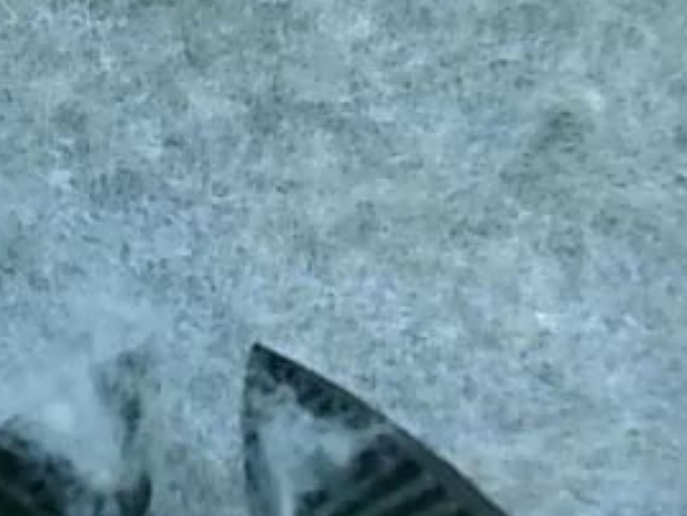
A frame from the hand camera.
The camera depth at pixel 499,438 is five inches.
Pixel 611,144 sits five inches from the camera.
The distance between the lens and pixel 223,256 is five inches.
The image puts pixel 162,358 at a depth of five inches.
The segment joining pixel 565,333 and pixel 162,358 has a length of two inches.
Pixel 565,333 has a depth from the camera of five inches.
